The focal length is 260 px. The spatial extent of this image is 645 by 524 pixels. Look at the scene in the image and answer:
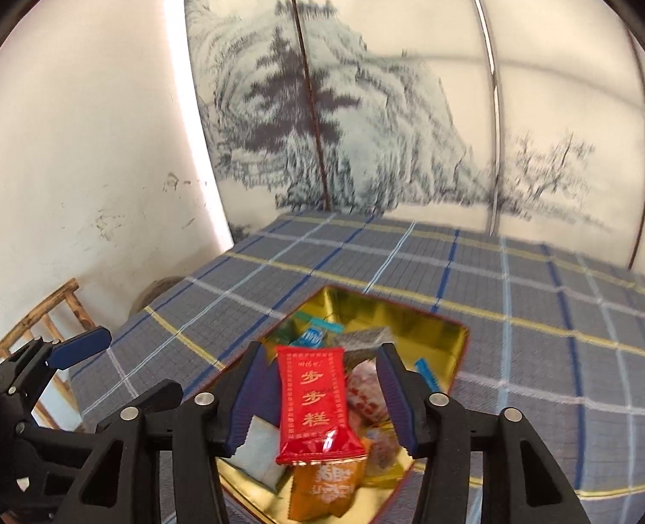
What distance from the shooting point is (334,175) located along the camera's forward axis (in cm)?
75.2

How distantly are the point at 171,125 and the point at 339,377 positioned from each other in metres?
1.069

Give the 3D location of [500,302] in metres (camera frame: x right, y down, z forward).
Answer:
(0.252, 0.053, 0.310)

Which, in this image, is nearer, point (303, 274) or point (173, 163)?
point (303, 274)

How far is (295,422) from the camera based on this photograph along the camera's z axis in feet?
0.558

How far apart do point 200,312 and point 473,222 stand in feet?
2.205

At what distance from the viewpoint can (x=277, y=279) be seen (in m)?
0.437

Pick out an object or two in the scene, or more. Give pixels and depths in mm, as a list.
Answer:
- red packet (315, 401): 187 mm
- orange packet (325, 489): 125 mm

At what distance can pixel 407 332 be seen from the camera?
0.912 ft

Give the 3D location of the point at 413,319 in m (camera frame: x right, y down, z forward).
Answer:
(0.097, 0.060, 0.264)

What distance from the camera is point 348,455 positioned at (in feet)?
0.496

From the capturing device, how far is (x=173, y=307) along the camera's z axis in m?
0.400

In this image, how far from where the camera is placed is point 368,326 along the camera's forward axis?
0.309 m

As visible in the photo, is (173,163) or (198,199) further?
(198,199)

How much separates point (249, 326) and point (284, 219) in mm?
420

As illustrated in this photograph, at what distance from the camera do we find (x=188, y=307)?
396mm

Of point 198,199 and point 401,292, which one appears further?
point 198,199

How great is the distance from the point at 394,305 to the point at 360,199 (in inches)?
21.07
